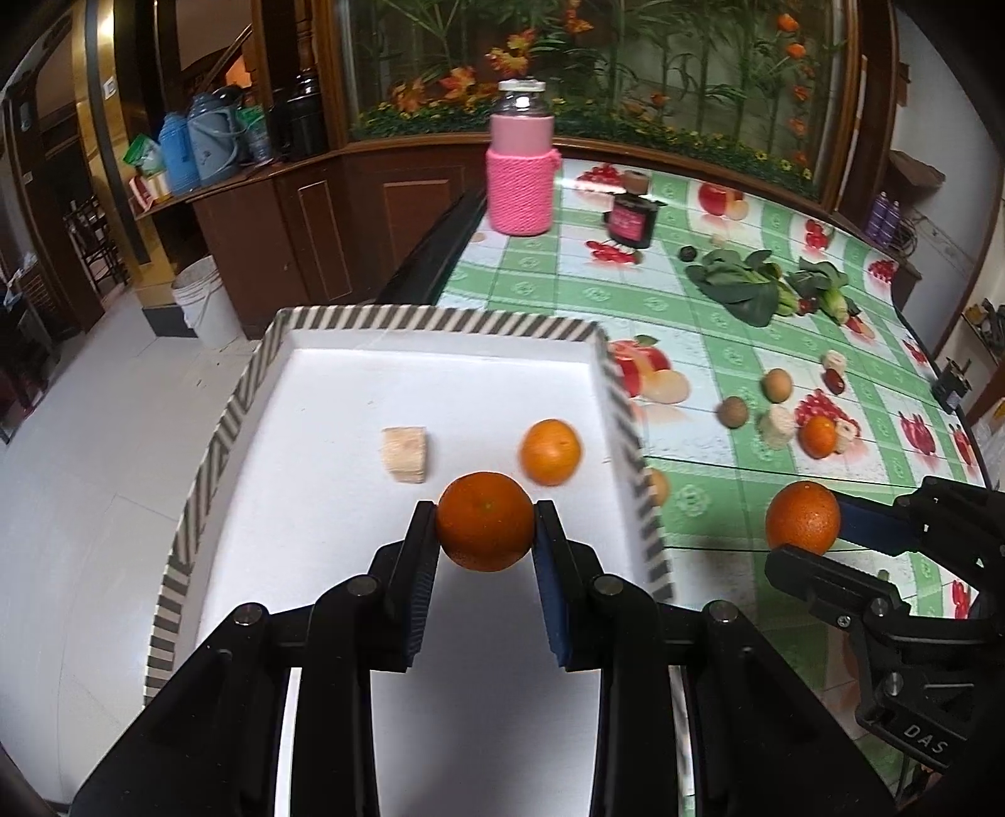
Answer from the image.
Query: Determine whether the pale chunk at (406, 454) is narrower than 2 inches. (yes/no)
Result: yes
Query: In the actual world, the pink-sleeved jar at (520, 170) is how far from the white tray at (440, 327)?
Result: 9.1 inches
Query: Which is nearer to the camera, would you say: the pale chunk at (406, 454) or the white tray at (440, 327)?
Result: the pale chunk
